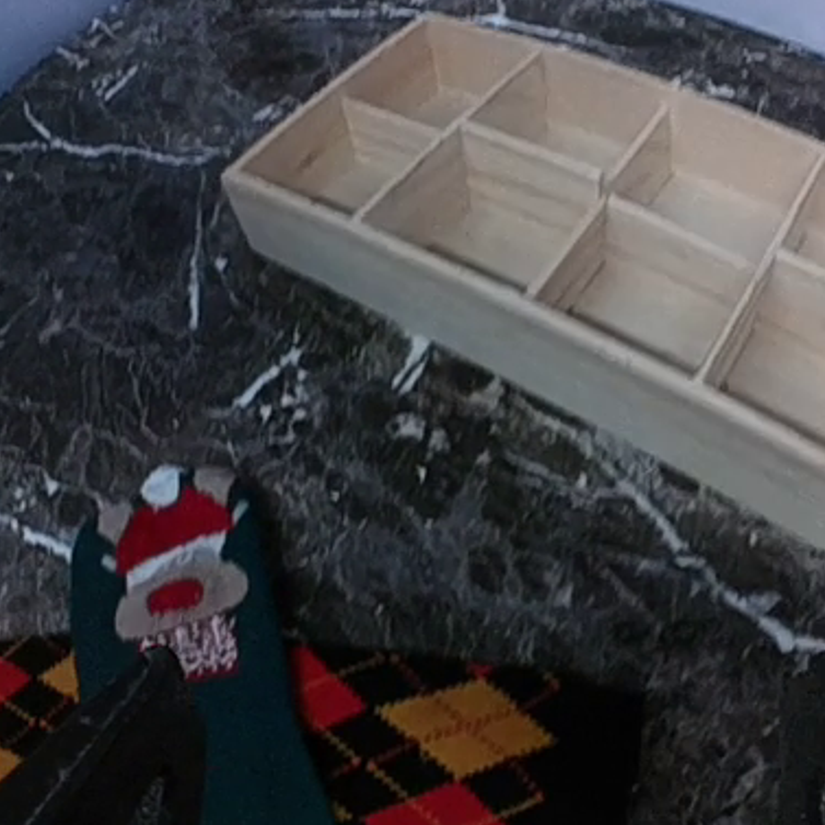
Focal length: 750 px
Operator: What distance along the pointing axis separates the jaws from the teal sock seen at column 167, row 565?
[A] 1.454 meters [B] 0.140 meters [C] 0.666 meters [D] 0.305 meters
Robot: B
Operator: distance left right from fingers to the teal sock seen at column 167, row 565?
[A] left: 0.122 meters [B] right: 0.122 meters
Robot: A
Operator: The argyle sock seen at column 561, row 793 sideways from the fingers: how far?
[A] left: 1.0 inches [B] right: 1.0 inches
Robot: B
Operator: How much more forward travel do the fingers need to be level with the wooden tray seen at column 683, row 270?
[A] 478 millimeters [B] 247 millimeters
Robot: B
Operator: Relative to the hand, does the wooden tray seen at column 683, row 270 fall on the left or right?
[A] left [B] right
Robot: B
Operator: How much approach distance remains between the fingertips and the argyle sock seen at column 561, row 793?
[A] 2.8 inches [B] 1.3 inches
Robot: A
